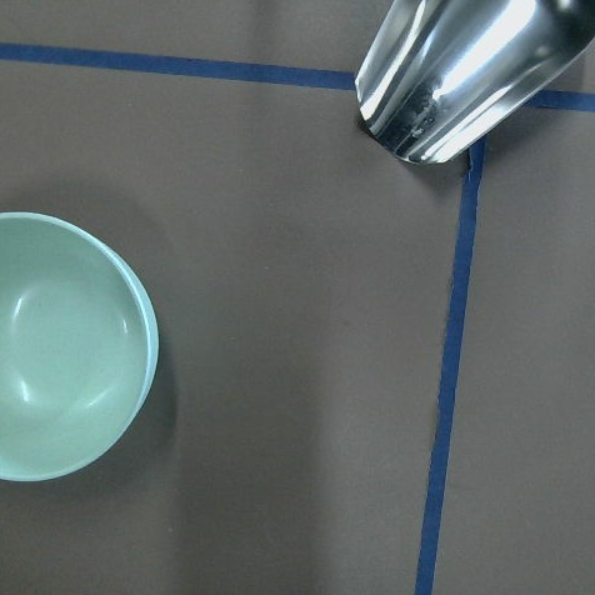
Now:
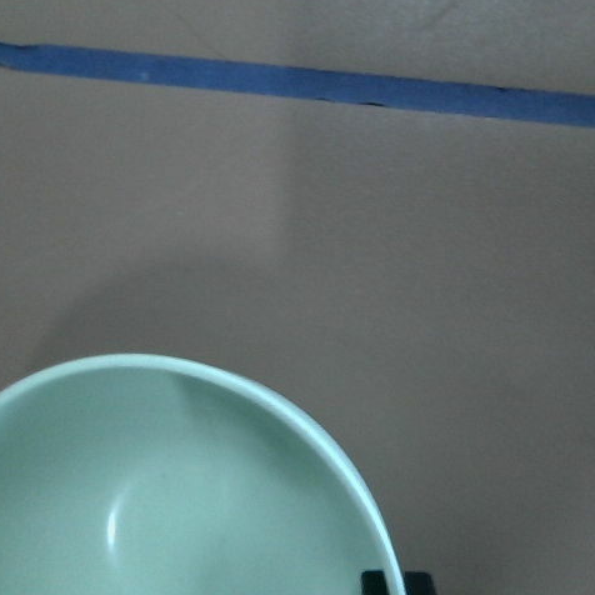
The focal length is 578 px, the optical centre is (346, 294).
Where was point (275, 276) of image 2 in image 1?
[70, 166]
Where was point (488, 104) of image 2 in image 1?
[181, 67]
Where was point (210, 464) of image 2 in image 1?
[32, 268]
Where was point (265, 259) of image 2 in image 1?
[64, 157]
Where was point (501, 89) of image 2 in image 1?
[188, 59]
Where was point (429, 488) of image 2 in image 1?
[158, 283]
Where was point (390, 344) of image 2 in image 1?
[134, 203]
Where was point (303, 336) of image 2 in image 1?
[86, 200]
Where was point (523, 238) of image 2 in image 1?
[203, 141]
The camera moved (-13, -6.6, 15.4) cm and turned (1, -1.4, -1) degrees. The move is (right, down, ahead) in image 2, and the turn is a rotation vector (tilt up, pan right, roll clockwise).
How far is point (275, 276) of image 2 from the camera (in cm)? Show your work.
Same point in image 1: (70, 166)
Lens distortion: small
With the camera's turn undone = (70, 166) rotated by (-1, 1.4, 1) degrees = (90, 173)
Shift in x = 90 - 275 = -185 px
Pixels from centre = 90 - 346 = -256 px
Depth = (focal length · move right - pixels from centre · move ahead) / shift = (578 · (-13) - (-256) · 15.4) / (-185) = (-7514 - (-3942.4)) / (-185) = -3571.6 / (-185) = 19.3 cm
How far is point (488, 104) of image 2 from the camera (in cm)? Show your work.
Same point in image 1: (181, 67)
Lens distortion: small
With the camera's turn undone = (181, 67) rotated by (-1, 1.4, 1) degrees = (201, 77)
Shift in x = 201 - 488 = -287 px
Pixels from centre = 201 - 346 = -145 px
Depth = (focal length · move right - pixels from centre · move ahead) / shift = (578 · (-13) - (-145) · 15.4) / (-287) = (-7514 - (-2233)) / (-287) = -5281 / (-287) = 18.4 cm
